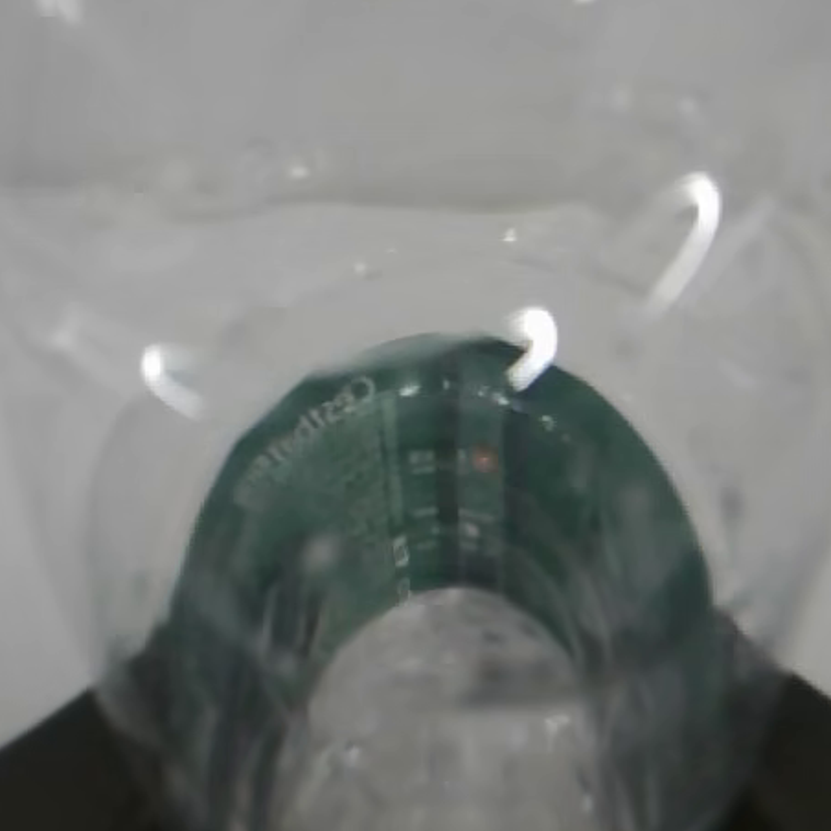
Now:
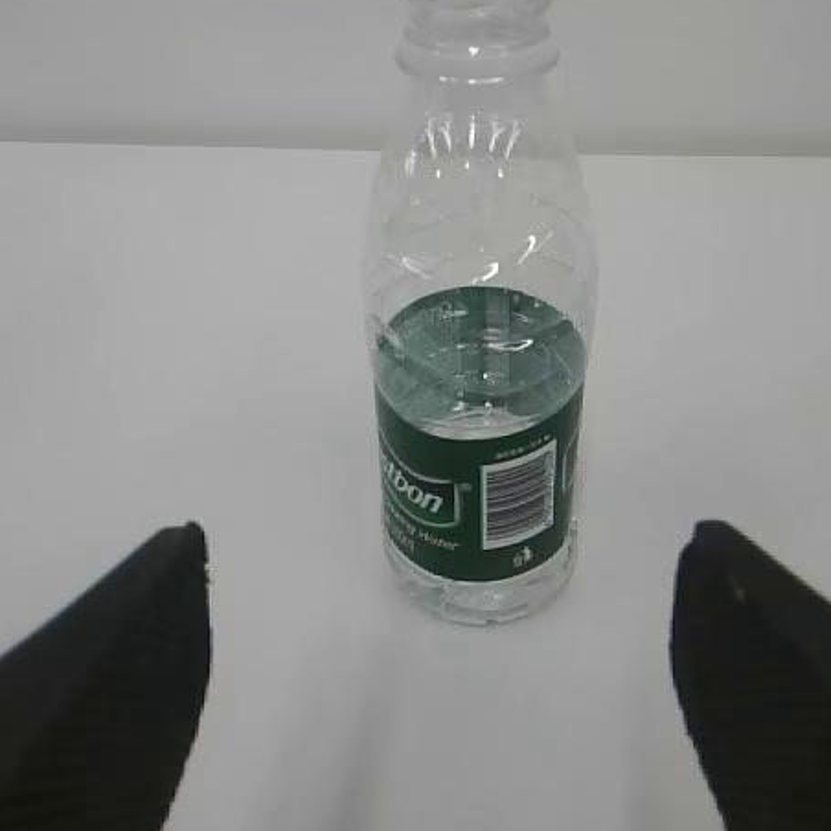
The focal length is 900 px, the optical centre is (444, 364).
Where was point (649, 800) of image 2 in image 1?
out of view
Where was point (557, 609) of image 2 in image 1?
out of view
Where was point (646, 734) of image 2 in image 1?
out of view
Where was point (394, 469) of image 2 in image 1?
out of view
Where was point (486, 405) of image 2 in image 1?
out of view
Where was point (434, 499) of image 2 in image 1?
out of view
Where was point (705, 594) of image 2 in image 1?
on the gripper
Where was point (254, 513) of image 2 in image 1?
out of view
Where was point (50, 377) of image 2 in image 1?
out of view
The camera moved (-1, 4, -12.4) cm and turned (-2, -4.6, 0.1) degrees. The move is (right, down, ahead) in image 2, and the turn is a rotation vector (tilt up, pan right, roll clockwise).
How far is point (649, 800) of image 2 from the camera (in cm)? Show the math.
Same point in image 1: out of view, so can't triangulate
Estimated depth ≈ 21.3 cm
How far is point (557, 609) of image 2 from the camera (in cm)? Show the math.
Same point in image 1: out of view, so can't triangulate
Estimated depth ≈ 25.7 cm
